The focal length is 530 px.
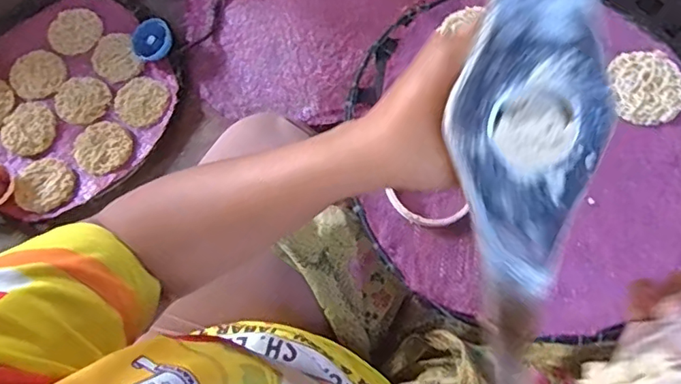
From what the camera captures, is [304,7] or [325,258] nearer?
[325,258]

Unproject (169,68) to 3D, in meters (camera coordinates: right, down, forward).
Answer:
(-0.256, -0.186, 0.788)

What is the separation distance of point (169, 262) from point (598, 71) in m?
0.269

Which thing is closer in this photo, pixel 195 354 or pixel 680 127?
pixel 195 354

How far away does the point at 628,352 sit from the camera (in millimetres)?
256

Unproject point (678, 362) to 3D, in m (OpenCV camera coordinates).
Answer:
(0.153, 0.077, 0.240)

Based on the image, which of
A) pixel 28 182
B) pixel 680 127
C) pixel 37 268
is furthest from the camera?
pixel 28 182

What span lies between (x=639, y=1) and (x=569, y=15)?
0.597 m

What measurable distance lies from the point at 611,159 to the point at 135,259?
43.1 cm

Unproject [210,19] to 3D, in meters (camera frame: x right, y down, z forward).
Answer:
(-0.201, -0.266, 0.802)

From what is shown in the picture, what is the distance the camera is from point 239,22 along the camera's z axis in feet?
2.607

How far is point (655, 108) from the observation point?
505mm

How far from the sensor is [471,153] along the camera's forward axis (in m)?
0.230

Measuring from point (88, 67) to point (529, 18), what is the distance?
74.1 centimetres

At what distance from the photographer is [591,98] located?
22.0cm

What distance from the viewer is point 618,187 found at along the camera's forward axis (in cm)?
49.5

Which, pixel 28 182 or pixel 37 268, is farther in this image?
pixel 28 182

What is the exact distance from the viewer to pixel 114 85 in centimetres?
77.8

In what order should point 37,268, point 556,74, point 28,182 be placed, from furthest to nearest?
1. point 28,182
2. point 37,268
3. point 556,74

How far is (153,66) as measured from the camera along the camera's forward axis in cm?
78.8

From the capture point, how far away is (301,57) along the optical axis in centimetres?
76.1

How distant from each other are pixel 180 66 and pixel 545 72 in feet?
2.211

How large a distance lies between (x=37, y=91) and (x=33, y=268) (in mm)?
598
